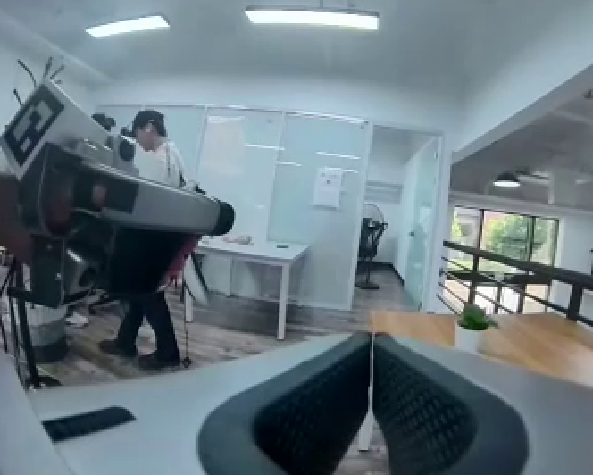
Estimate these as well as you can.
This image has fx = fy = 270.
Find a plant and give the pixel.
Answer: [474, 324]
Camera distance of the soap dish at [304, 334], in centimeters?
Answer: This photo doesn't show any soap dish.
